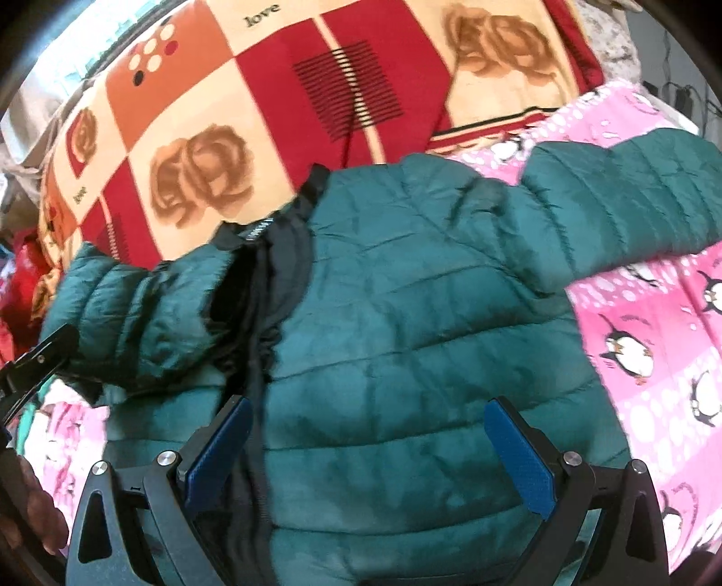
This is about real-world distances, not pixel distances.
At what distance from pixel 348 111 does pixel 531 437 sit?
0.378 m

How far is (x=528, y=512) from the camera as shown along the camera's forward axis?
9.1 cm

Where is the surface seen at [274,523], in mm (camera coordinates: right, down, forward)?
(-49, 113, 118)

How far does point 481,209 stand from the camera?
0.639 feet

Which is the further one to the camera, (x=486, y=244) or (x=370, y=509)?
(x=486, y=244)

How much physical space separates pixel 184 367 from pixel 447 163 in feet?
1.035

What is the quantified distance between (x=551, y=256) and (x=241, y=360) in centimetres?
21.6

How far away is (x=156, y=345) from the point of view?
0.188m

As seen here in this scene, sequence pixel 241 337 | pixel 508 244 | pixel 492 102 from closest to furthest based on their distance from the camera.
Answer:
pixel 508 244, pixel 241 337, pixel 492 102

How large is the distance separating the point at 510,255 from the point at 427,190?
0.116 meters

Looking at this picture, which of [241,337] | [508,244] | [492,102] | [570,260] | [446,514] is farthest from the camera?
[492,102]

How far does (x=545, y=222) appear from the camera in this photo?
0.143m

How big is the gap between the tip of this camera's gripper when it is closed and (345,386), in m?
0.030

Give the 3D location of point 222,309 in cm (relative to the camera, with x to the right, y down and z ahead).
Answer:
(-10.7, -0.8, 19.3)

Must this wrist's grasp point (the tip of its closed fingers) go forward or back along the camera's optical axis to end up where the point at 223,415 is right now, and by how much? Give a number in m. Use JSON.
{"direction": "back", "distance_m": 0.038}

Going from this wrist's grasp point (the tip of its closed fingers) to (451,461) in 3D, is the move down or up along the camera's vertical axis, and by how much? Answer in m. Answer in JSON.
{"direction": "down", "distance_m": 0.032}

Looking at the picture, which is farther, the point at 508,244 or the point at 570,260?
the point at 508,244

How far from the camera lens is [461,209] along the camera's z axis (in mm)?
207

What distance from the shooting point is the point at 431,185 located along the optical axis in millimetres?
237

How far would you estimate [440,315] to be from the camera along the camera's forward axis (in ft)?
0.549

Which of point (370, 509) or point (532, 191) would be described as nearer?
point (370, 509)

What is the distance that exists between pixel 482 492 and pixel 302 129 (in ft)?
1.321

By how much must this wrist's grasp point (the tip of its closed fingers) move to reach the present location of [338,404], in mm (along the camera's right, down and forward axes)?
(-16, 11, 22)

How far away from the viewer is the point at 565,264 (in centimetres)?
13.2

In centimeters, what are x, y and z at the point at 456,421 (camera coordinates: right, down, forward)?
(4.6, 5.1, 12.8)

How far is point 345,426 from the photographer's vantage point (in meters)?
0.143

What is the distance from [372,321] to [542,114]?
1.229 ft
